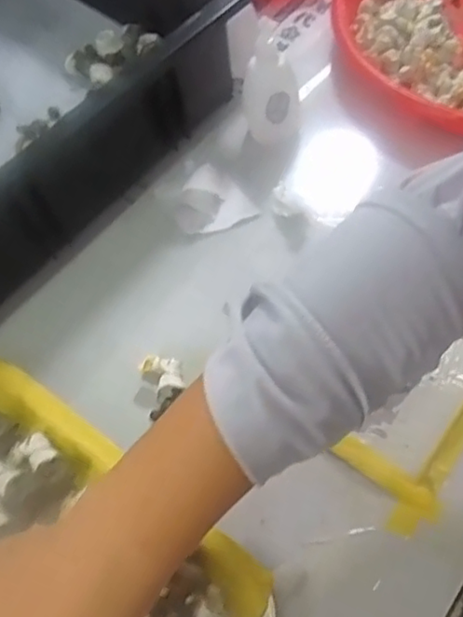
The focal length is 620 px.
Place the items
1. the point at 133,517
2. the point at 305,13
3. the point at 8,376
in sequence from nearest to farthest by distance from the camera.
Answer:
the point at 133,517 → the point at 8,376 → the point at 305,13

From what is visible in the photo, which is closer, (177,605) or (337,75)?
(177,605)

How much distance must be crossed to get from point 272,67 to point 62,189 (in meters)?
0.18

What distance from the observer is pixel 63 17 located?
0.60 meters

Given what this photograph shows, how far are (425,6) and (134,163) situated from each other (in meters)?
0.29

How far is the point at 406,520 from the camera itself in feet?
1.13

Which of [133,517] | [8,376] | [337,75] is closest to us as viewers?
[133,517]

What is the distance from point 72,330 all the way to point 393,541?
27.8 centimetres

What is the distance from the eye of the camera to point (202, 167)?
0.47 m

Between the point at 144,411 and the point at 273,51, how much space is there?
0.27m

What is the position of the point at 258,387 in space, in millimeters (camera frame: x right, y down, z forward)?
(11, 31, 239)

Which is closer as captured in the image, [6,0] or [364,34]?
[364,34]

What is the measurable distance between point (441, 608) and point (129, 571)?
0.622ft

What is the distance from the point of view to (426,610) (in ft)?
1.06

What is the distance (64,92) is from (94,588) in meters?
0.43

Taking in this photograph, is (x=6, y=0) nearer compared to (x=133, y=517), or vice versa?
(x=133, y=517)

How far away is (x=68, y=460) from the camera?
36.3cm

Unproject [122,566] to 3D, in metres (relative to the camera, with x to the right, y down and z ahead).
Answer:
(-0.039, 0.095, 0.230)

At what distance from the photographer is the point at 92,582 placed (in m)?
0.23

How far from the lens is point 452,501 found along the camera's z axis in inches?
13.58

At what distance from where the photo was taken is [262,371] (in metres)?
0.24

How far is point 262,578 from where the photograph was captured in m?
0.31

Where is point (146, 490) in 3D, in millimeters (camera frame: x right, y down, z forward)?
(-31, 70, 240)
